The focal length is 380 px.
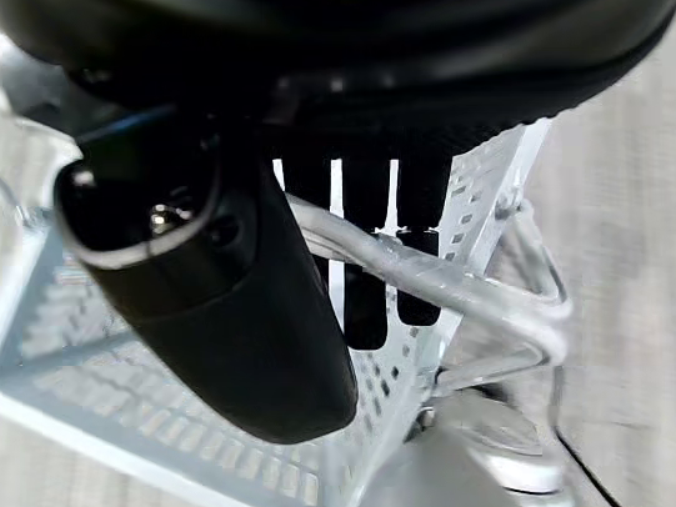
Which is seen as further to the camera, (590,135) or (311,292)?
(590,135)

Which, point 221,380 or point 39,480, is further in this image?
point 39,480

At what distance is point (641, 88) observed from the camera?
602 mm

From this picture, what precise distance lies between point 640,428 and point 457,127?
65.9 centimetres

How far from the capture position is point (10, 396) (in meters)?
0.25

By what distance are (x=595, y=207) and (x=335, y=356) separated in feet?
2.12

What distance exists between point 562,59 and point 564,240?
0.62 metres

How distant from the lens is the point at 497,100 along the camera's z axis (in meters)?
0.06

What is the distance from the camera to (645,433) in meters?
0.51

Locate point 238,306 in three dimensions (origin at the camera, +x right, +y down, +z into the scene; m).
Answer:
(-0.016, 0.008, 0.060)

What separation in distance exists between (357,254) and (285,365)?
43mm

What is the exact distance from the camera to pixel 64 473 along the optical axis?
75.4cm

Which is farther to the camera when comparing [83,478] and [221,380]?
[83,478]

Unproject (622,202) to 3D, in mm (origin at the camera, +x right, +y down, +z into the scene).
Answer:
(434, -77, 576)

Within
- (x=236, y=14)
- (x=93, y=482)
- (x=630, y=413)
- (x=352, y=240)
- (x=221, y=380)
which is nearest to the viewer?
(x=236, y=14)

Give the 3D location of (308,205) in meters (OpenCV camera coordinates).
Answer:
(-0.008, -0.013, 0.106)

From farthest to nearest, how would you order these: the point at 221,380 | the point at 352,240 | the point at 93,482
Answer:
1. the point at 93,482
2. the point at 352,240
3. the point at 221,380

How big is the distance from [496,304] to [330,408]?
0.08 metres

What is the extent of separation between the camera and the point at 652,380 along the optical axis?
52.1 cm

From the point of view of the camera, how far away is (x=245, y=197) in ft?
0.19

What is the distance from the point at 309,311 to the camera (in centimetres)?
7.0

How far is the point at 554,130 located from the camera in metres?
0.62

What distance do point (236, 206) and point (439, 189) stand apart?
65 mm
